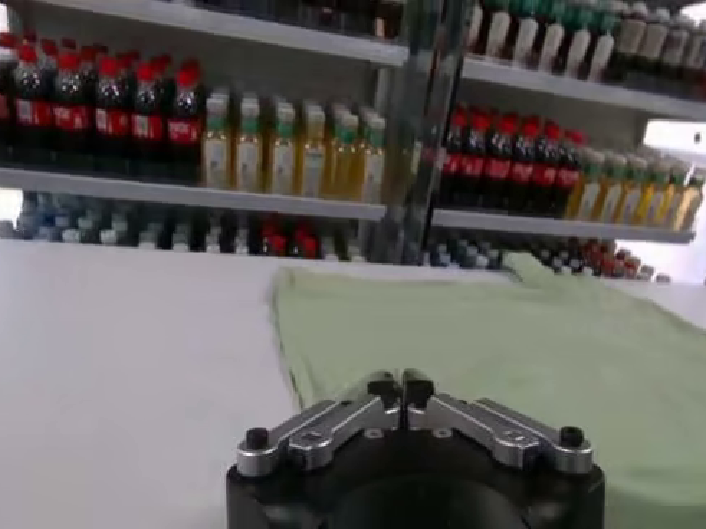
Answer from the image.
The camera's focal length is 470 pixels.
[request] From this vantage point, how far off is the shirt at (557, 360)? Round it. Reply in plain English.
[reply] The z-distance from the camera to the shirt at (557, 360) is 0.5 m.
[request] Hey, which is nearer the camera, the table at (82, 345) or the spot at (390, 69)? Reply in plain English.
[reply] In this photo, of the table at (82, 345) and the spot at (390, 69), the one closer to the camera is the table at (82, 345).
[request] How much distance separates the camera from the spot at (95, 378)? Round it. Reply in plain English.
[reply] In this image, the depth of the spot at (95, 378) is roughly 0.4 m.
